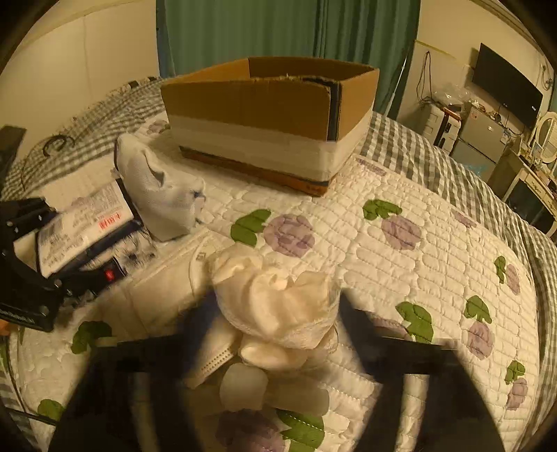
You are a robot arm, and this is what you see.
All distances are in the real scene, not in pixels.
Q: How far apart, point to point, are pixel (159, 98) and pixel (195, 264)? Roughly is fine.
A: 53 centimetres
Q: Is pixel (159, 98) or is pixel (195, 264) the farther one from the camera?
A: pixel (159, 98)
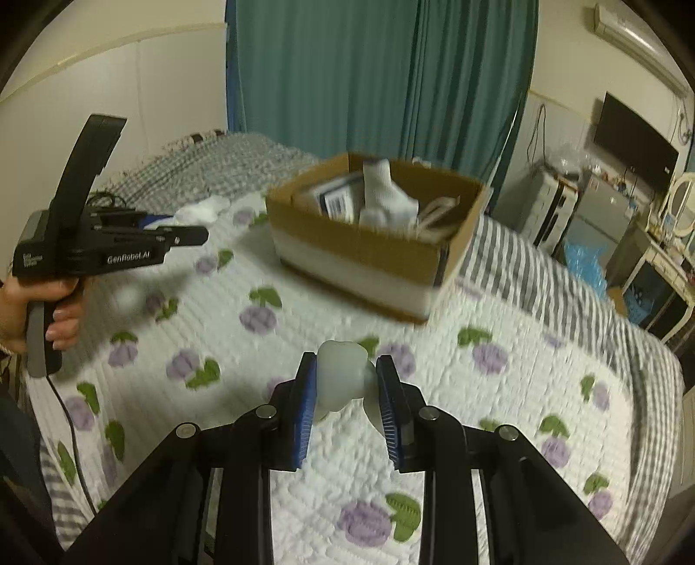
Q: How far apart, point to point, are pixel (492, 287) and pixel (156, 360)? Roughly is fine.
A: 44 centimetres
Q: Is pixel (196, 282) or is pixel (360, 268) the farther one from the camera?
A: pixel (196, 282)
